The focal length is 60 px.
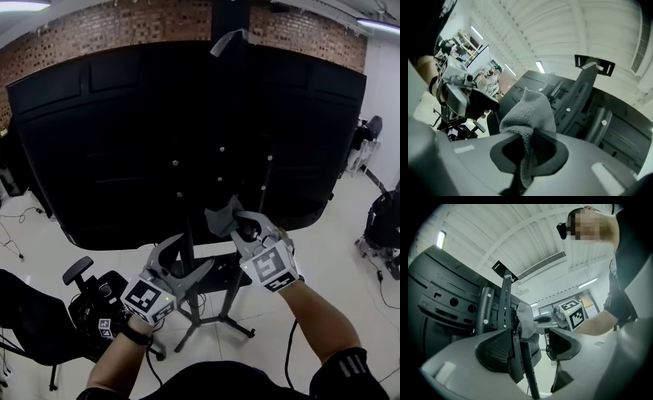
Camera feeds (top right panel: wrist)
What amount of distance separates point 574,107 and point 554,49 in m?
1.834

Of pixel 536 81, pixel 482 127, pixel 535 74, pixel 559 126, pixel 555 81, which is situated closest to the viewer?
pixel 559 126

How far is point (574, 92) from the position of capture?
0.211 m

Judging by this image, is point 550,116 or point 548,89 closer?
point 550,116

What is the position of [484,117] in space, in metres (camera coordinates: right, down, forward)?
(-0.135, 0.056, 0.158)

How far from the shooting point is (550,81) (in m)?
0.443

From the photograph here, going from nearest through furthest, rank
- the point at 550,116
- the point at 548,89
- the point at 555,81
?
the point at 550,116
the point at 548,89
the point at 555,81

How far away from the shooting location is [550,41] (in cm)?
123.7

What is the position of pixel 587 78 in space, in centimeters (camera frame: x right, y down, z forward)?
(24.1, -8.4, 20.5)

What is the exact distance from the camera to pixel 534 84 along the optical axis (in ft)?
1.618

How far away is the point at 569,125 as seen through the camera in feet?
0.561

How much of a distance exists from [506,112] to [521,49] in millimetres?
2735

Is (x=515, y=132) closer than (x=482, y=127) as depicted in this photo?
Yes

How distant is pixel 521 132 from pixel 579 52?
1.736 meters

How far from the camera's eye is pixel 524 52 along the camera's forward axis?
224.5cm

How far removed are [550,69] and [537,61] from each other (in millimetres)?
730

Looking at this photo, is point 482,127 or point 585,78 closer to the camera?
point 585,78

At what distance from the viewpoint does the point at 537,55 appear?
2011 millimetres

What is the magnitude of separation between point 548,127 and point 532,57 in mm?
2555

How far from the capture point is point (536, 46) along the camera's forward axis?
1666 mm

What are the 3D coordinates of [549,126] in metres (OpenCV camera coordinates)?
(0.036, 0.055, 0.112)

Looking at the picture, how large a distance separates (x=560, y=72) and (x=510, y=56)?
2.728m
